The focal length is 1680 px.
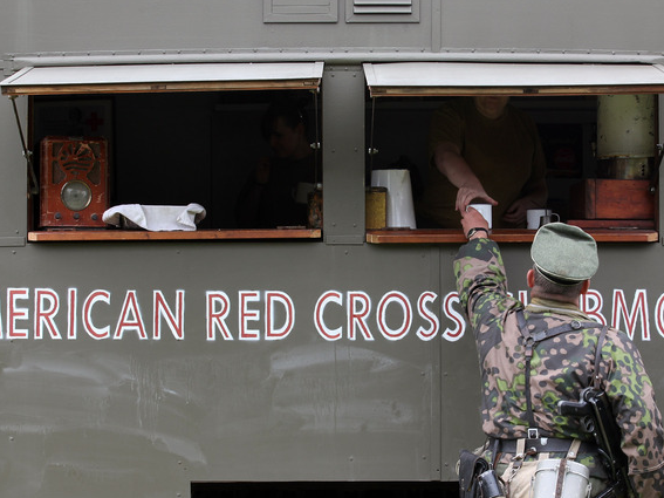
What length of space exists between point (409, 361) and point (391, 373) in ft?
0.31

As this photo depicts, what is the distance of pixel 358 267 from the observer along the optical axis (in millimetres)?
7491

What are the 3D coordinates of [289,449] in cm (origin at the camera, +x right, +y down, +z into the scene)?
(-19, 89, 749)

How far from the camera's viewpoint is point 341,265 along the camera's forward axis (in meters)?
7.49

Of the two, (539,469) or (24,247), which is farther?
(24,247)

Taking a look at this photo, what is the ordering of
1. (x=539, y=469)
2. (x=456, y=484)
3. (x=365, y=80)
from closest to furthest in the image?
(x=539, y=469) → (x=365, y=80) → (x=456, y=484)

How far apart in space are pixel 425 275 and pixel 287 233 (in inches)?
25.3

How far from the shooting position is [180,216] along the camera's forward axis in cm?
757

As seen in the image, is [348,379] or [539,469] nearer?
[539,469]

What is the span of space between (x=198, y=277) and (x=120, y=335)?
44cm

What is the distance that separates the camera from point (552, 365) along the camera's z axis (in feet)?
18.7

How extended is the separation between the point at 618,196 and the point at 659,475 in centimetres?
231

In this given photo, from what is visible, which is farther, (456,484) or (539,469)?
(456,484)

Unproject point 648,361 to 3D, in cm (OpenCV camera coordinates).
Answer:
(141, 50, 745)

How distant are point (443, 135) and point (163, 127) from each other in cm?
502

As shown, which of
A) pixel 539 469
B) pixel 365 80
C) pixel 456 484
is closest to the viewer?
pixel 539 469

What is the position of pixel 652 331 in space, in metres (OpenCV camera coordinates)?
(1.43, 0.37, 7.47)

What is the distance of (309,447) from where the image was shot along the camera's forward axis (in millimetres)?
7490

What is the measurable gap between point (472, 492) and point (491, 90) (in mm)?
1718

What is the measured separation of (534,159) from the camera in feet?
28.0

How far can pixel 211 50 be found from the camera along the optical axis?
7542mm

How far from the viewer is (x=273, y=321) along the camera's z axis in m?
7.49

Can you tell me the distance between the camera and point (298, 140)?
31.2ft
